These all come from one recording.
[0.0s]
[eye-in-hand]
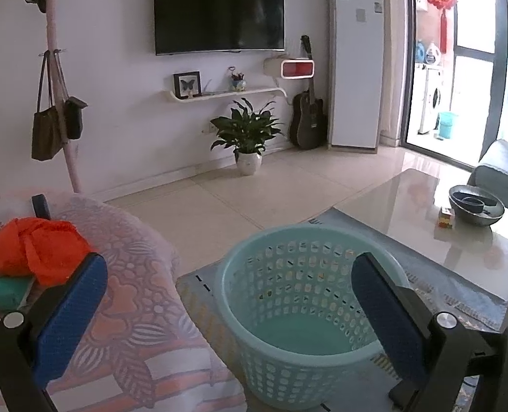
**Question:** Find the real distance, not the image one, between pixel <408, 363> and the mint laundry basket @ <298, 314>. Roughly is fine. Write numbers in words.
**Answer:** Fifty-one centimetres

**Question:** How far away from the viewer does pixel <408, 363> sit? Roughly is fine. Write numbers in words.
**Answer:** Seven centimetres

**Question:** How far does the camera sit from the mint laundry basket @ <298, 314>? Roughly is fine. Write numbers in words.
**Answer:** Fifty-five centimetres

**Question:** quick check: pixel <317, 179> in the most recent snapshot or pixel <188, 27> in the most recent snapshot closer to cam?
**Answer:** Pixel <188, 27> in the most recent snapshot

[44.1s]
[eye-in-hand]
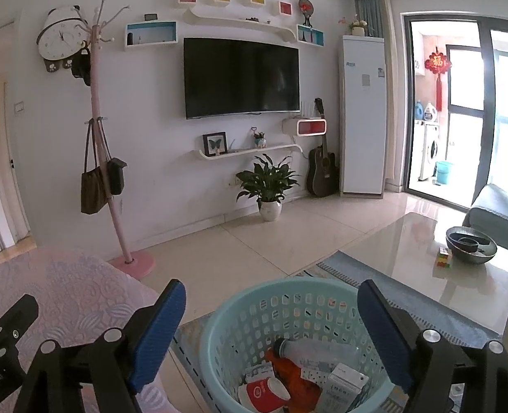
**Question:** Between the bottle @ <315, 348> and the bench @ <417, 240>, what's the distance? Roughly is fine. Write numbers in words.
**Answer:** Eighty-two centimetres

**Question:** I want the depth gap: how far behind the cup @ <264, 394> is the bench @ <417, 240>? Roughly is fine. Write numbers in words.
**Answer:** Sixty-two centimetres

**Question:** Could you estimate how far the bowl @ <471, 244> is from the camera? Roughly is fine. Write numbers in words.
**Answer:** Seventy-two centimetres

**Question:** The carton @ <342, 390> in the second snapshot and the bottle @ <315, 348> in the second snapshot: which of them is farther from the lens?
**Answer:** The bottle

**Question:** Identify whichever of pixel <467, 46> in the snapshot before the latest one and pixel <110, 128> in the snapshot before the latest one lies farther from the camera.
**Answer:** Pixel <467, 46> in the snapshot before the latest one

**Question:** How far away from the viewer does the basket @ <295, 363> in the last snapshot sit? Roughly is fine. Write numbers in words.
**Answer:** Thirty-seven centimetres

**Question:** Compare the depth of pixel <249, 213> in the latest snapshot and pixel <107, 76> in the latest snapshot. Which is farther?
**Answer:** Pixel <249, 213> in the latest snapshot

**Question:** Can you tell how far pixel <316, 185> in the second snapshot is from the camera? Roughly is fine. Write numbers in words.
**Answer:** Two hundred forty-eight centimetres

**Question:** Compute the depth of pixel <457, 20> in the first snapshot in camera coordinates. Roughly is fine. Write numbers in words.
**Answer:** Two hundred sixty-seven centimetres

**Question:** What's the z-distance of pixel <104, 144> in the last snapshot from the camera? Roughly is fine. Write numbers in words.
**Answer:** One hundred twenty-nine centimetres

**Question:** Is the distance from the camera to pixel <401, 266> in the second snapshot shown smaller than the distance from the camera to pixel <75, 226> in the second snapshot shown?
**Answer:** Yes

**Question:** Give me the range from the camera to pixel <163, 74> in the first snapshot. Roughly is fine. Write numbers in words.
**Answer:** One hundred seventy centimetres

